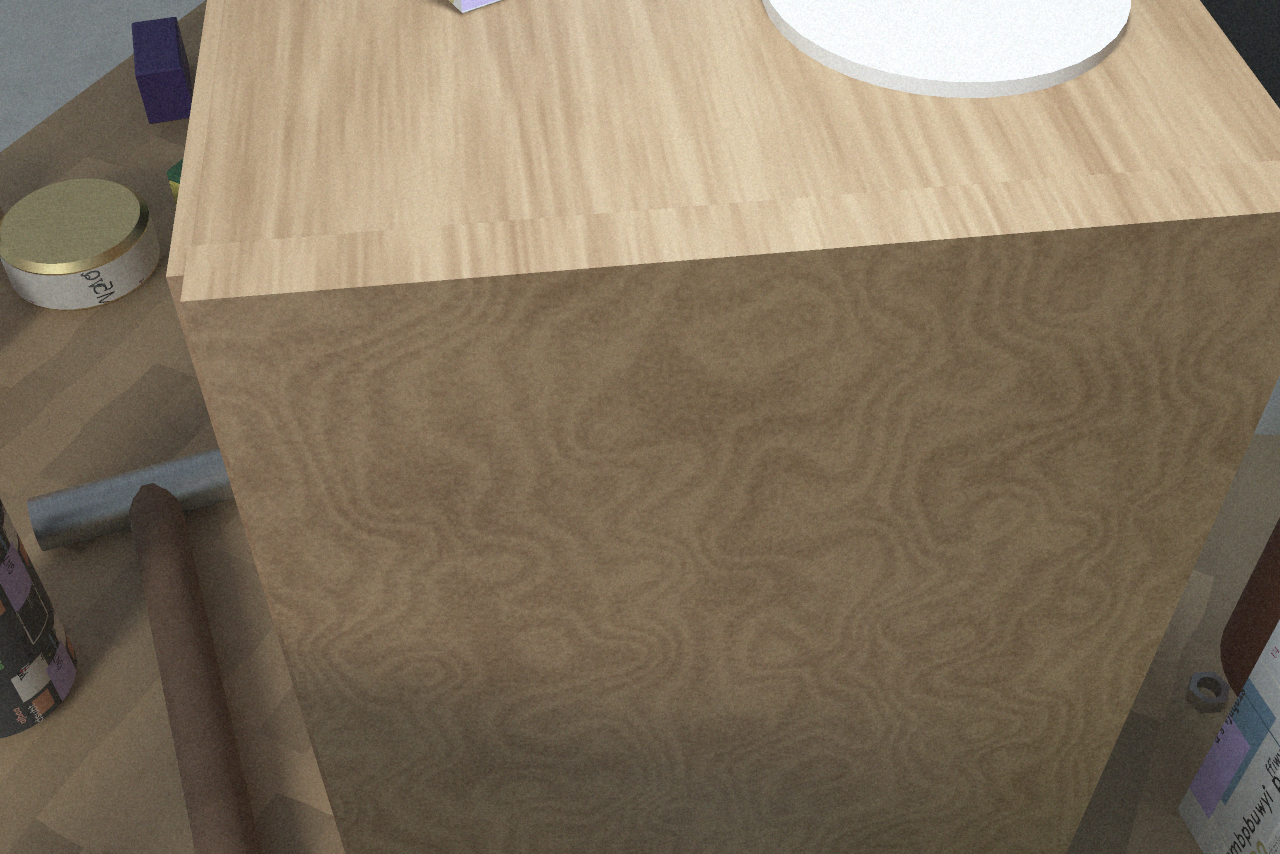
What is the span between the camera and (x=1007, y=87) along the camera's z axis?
31.5 centimetres

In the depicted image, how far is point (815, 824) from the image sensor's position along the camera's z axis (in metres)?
0.450

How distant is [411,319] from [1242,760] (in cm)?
41.7

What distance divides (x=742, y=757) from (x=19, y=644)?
34.4 centimetres

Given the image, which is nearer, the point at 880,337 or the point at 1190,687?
the point at 880,337

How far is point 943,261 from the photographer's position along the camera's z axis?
0.287 meters

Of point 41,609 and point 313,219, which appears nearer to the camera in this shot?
point 313,219

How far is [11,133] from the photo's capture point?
226.5 centimetres

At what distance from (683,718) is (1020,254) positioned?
0.554 ft

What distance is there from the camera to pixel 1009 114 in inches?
12.29

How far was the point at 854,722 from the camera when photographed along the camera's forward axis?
0.409m

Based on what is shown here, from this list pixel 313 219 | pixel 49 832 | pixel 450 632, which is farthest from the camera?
pixel 49 832

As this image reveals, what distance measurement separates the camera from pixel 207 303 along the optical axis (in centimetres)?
27.2

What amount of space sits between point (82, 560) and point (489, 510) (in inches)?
17.81

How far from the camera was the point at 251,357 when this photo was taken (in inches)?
11.13

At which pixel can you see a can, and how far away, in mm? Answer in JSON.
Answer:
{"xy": [78, 244], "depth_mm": 816}

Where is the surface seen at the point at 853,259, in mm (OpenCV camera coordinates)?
(41, -32, 284)

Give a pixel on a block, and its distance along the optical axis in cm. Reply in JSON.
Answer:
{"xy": [162, 70], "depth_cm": 92.9}

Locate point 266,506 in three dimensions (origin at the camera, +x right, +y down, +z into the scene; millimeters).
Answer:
(-80, 17, 314)
